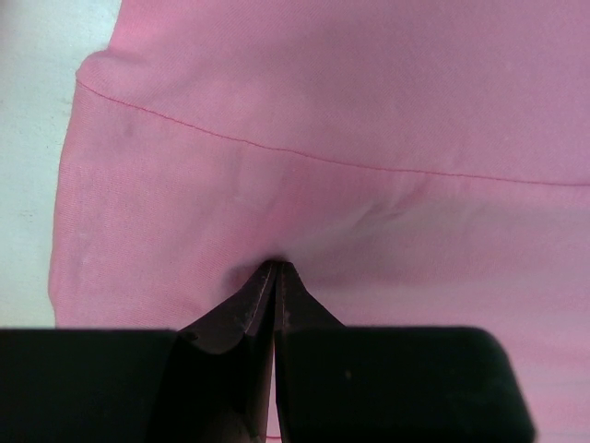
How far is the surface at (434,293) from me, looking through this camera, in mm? 153 mm
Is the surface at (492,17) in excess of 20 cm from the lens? nope
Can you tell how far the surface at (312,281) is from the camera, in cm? 15.1 cm
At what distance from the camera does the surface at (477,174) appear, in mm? 126 mm
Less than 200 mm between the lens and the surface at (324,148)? yep
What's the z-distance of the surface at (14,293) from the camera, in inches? 6.2 in
